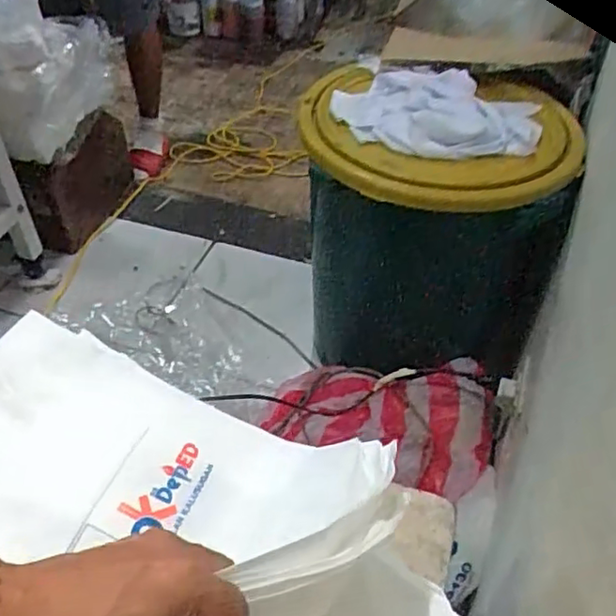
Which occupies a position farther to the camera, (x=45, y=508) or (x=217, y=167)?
(x=217, y=167)

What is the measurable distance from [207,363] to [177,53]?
5.193ft

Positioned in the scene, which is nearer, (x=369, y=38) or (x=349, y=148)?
(x=349, y=148)

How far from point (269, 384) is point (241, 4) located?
186.1cm

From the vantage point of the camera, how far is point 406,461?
1.04m

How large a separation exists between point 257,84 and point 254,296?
0.99m

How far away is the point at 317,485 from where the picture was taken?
50.1cm

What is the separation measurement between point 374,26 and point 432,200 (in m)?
1.75

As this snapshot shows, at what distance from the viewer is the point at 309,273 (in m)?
1.49

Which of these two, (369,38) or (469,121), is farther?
(369,38)

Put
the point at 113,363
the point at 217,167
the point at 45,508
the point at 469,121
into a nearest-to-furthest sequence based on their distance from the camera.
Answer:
the point at 45,508 < the point at 113,363 < the point at 469,121 < the point at 217,167

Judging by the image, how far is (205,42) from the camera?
8.680 feet

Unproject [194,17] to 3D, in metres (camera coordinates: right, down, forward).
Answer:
(-0.459, -1.180, 2.543)

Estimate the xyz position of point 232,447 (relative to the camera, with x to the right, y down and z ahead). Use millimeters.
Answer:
(-66, 122, 546)

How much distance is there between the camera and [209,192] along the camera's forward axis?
6.025 ft

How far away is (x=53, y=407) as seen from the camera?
22.53 inches

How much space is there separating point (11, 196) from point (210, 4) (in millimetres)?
1437

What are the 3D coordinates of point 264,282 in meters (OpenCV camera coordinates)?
(-0.104, -0.062, 1.495)

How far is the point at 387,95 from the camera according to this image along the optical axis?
1034 millimetres

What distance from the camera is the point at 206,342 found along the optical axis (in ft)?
3.92

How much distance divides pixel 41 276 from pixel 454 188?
105.0 cm

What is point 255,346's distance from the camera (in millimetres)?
1227

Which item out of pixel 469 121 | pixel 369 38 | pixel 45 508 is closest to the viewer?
pixel 45 508
